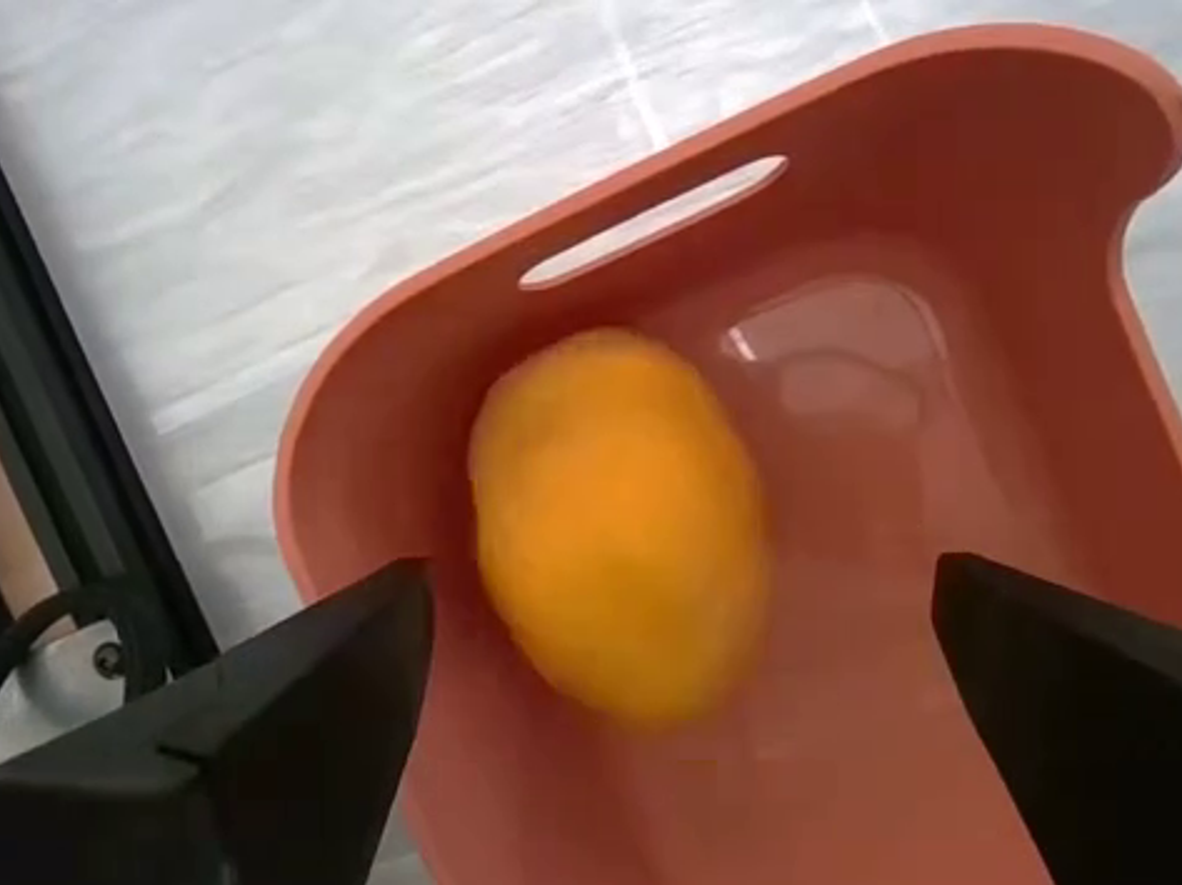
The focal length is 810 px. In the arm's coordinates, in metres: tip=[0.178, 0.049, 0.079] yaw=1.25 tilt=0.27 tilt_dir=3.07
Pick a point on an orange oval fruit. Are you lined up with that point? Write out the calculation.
Orange oval fruit: pixel (618, 523)
Spot straight below the gripper: (674, 545)
Error right in the image: about -0.010 m
Error up in the image: about 0.004 m
Image right, in the arm's axes = (cos(yaw), sin(yaw)) = (cos(1.25), sin(1.25)) = (0.315, 0.949)
Image up, in the arm's axes = (-sin(yaw), cos(yaw)) = (-0.949, 0.315)
Move = error right * image right + error up * image up = -0.010 * (0.315, 0.949) + 0.004 * (-0.949, 0.315) = (-0.007, -0.008) m
Target = tip + move = (0.178, 0.049) + (-0.007, -0.008) = (0.171, 0.041) m
Distance to move = sqrt((-0.007)^2 + (-0.008)^2) = 0.011 m
Lined up (within 0.02 m)? 0.011 < 0.02, so yes
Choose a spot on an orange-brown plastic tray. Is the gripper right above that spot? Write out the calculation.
Orange-brown plastic tray: pixel (1098, 376)
Spot straight below the gripper: (674, 545)
Error right in the image: about 0.077 m
Error up in the image: about 0.030 m
Image right, in the arm's axes = (cos(yaw), sin(yaw)) = (cos(1.25), sin(1.25)) = (0.315, 0.949)
Image up, in the arm's axes = (-sin(yaw), cos(yaw)) = (-0.949, 0.315)
Move = error right * image right + error up * image up = 0.077 * (0.315, 0.949) + 0.030 * (-0.949, 0.315) = (-0.004, 0.083) m
Target = tip + move = (0.178, 0.049) + (-0.004, 0.083) = (0.174, 0.132) m
Distance to move = sqrt((-0.004)^2 + 0.083^2) = 0.083 m
Lined up (within 0.02 m)? 0.083 >= 0.02, so no
